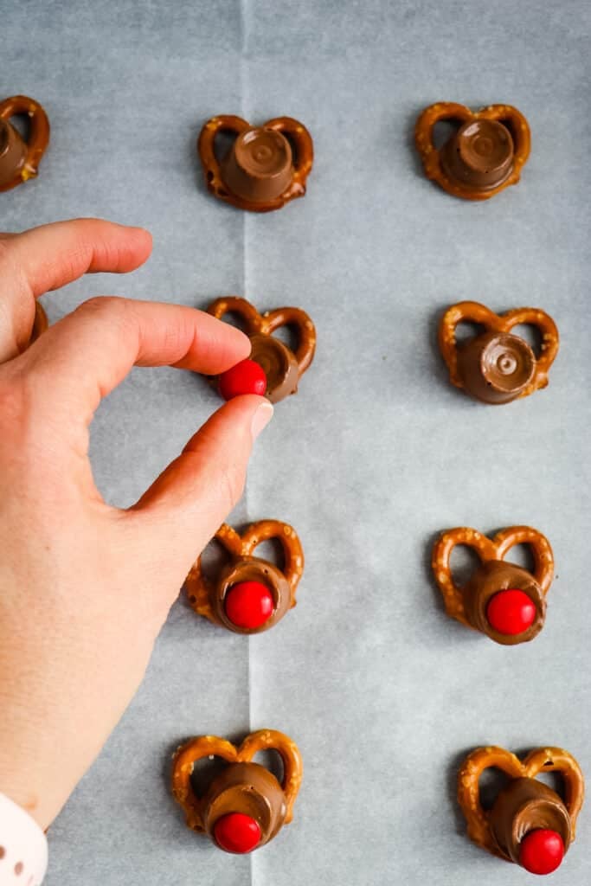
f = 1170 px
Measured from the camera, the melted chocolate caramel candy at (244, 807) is 385 millimetres away.
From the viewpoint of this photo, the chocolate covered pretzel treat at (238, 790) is 387 millimetres away.
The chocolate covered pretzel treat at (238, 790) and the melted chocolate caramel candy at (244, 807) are 6 millimetres apart.
